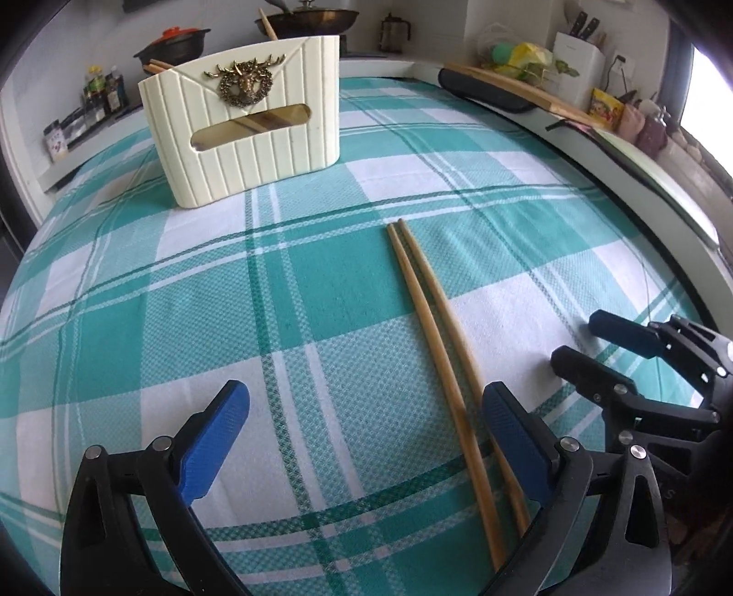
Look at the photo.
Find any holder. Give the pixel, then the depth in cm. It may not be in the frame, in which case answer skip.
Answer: <248, 119>, 16.8cm
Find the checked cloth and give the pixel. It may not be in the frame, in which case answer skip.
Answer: <321, 284>
